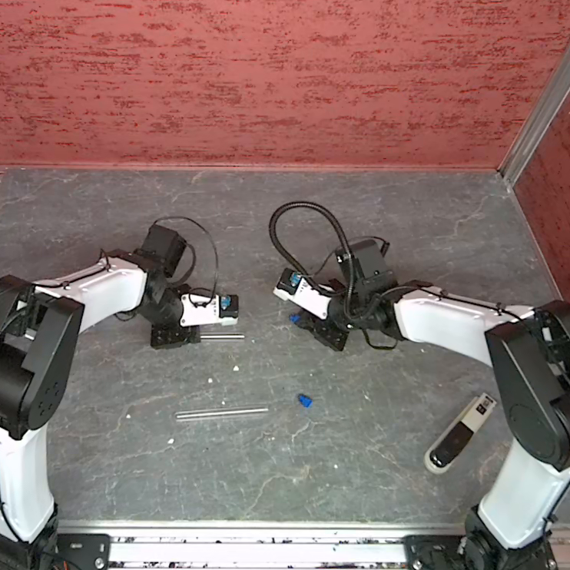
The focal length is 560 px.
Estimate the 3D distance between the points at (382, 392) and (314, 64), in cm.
59.9
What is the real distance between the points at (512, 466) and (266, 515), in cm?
36.1
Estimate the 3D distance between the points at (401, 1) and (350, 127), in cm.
27.9
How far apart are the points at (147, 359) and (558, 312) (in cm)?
63.2
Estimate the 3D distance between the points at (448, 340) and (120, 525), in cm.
53.2
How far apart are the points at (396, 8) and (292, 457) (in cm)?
76.1
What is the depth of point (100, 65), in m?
1.052
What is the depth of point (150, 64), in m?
1.049
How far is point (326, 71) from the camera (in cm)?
105.8
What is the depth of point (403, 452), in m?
0.859
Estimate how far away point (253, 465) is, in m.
0.844
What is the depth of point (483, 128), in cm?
117.6
